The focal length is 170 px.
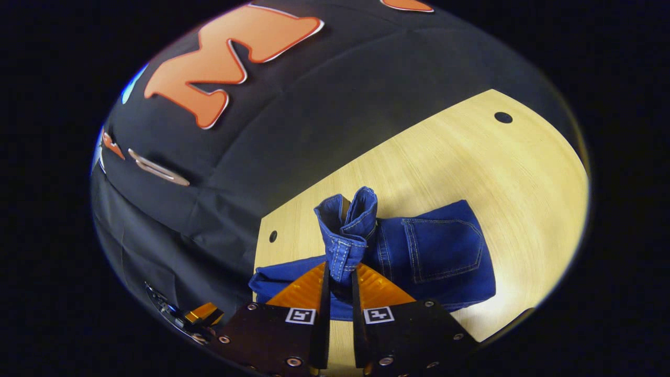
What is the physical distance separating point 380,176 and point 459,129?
0.268 metres

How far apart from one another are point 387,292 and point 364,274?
1.17 inches

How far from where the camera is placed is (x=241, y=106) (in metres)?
0.271

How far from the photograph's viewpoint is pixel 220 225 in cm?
69.1

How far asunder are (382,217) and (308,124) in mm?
291

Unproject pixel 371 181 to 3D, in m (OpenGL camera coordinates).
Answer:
(0.093, 0.034, -0.426)

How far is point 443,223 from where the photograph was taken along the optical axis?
0.759ft

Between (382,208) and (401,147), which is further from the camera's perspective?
(401,147)

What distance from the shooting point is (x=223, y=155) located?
0.383m

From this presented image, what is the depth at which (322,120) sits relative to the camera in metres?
0.356

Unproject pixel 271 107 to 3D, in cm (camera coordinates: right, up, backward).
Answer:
(-13.8, 20.6, -29.6)

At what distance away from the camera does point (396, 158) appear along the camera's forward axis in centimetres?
41.4

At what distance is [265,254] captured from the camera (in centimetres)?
58.4

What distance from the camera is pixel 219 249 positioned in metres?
0.742

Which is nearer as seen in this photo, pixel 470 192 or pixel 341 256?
pixel 341 256

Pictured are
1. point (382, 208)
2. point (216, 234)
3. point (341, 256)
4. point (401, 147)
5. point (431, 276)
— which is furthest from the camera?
point (216, 234)

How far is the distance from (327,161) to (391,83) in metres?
0.307
